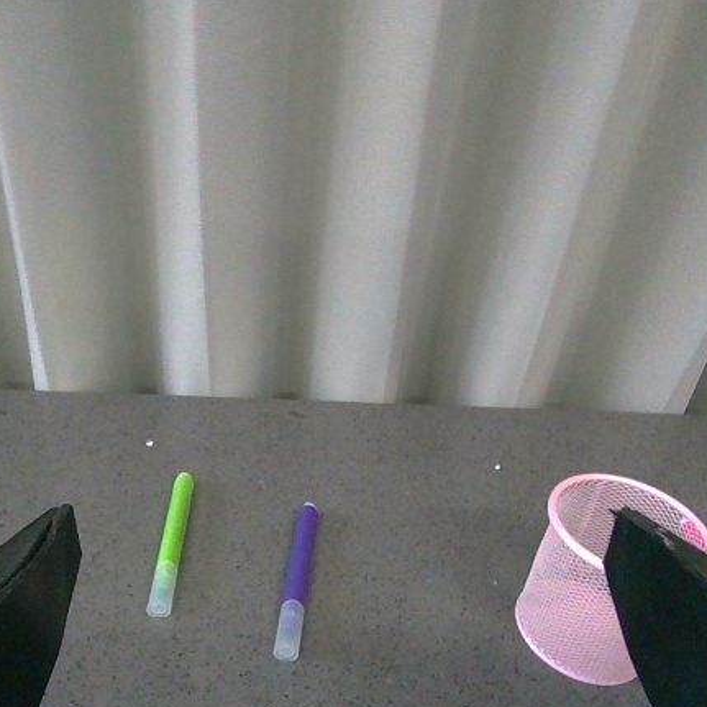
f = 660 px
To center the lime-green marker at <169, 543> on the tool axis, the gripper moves eighty-five millimetres left and two hundred fifty-six millimetres down.
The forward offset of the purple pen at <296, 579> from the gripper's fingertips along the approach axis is two hundred forty-nine millimetres.
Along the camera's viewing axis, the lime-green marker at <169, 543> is four hundred sixty-eight millimetres out.
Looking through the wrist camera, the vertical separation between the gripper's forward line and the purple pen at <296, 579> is two hundred sixty-five millimetres down.
